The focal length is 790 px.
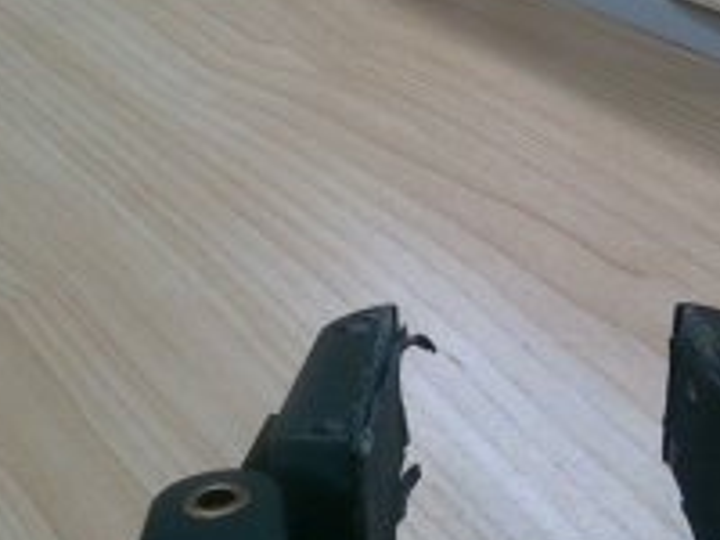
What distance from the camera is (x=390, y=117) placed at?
0.803 feet

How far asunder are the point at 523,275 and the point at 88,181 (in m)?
0.142

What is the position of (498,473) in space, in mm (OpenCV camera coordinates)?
(30, 44, 164)

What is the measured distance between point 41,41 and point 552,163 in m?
0.204

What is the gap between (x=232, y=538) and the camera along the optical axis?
0.065 meters

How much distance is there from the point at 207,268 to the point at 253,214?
0.070 ft

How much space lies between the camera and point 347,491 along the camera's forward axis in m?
0.072

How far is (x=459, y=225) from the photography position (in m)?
0.211

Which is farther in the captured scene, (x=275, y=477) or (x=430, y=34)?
(x=430, y=34)

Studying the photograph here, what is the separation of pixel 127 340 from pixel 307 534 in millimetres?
151

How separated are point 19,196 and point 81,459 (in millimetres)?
102

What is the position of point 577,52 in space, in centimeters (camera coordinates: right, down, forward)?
(6.9, -6.8, 24.4)

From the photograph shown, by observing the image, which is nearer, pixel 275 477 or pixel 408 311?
pixel 275 477

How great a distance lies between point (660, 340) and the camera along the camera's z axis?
174mm

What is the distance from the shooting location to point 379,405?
8.0cm

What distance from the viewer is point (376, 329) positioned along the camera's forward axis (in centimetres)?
9.5

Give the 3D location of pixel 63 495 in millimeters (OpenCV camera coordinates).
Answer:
(-68, 52, 188)

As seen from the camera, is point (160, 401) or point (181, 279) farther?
point (181, 279)

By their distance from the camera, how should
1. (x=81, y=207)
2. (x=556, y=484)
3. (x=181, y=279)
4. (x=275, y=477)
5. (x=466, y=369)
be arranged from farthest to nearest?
(x=81, y=207) > (x=181, y=279) > (x=466, y=369) > (x=556, y=484) > (x=275, y=477)

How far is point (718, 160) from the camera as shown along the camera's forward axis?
0.203 meters

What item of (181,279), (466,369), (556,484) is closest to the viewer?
(556,484)

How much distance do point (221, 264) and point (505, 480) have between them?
0.102 m

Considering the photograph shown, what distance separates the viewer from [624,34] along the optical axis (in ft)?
0.803
